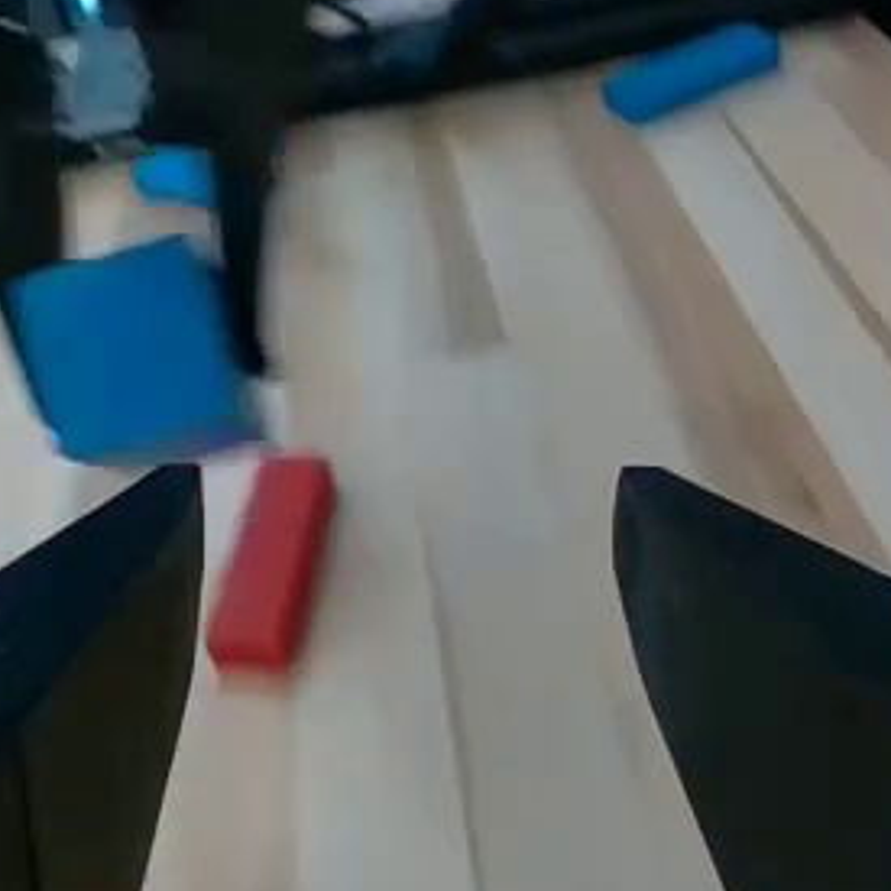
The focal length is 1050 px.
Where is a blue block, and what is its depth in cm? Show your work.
Position in the image: (134, 374)
Endpoints: (34, 389), (229, 331)
Size in the image = √((229 − 34)² + (389 − 331)²) = 203 px
True size ≈ 3.1 cm
Distance = focal length × true size / size in the image = 1050 × 3.1 / 203 = 16.0 cm
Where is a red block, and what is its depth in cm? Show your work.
Position in the image: (270, 578)
Endpoints: (235, 552), (315, 578)
Size in the image = √((315 − 235)² + (578 − 552)²) = 84 px
True size ≈ 2.6 cm
Distance = focal length × true size / size in the image = 1050 × 2.6 / 84 = 32.5 cm
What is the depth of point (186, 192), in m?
0.53
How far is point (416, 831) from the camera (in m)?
0.27
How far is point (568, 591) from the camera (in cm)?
31.3
